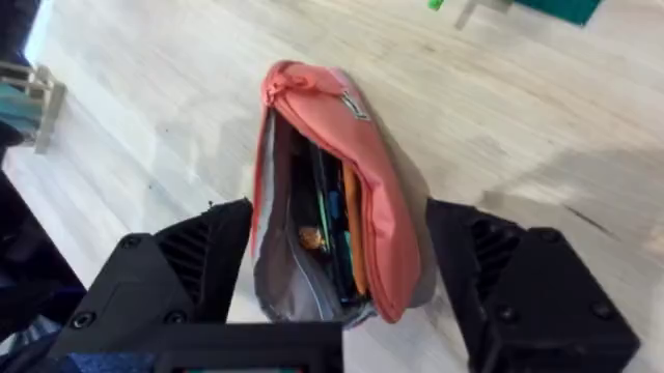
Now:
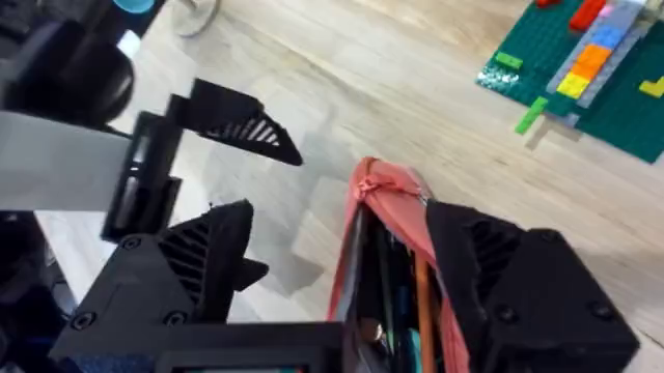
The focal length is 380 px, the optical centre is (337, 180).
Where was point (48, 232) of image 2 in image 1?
[19, 188]
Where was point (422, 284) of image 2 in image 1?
[350, 189]
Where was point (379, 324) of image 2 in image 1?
[317, 231]
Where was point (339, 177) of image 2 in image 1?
hidden
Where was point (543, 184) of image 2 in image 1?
[472, 67]
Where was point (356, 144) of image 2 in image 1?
[286, 52]
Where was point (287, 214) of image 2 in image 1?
[230, 137]
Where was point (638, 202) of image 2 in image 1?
[568, 72]
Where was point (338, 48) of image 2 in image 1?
out of view
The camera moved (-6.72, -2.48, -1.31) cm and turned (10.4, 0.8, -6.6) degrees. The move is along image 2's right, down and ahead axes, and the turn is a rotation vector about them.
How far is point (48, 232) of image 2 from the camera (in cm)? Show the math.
Match in image 1: (19, 188)
Lens distortion: small
With the camera's turn undone = (19, 188) rotated by (-10.4, -0.8, 6.6) degrees = (3, 220)
Parallax in x = 3 - 48 = -45 px
Pixels from centre = 3 - 337 = -334 px
Depth = (focal length * move right - pixels from centre * move ahead) / parallax = (380 * (-6.72) - (-334) * (-1.31)) / (-45) = (-2553.6 - 437.54) / (-45) = -2991.14 / (-45) = 66.5 cm
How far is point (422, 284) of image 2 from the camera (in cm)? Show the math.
Match in image 1: (350, 189)
Lens distortion: small
With the camera's turn undone = (350, 189) rotated by (-10.4, -0.8, 6.6) degrees = (340, 260)
Parallax in x = 340 - 422 = -82 px
Pixels from centre = 340 - 337 = 3 px
Depth = (focal length * move right - pixels from centre * move ahead) / parallax = (380 * (-6.72) - 3 * (-1.31)) / (-82) = (-2553.6 - (-3.93)) / (-82) = -2549.67 / (-82) = 31.1 cm
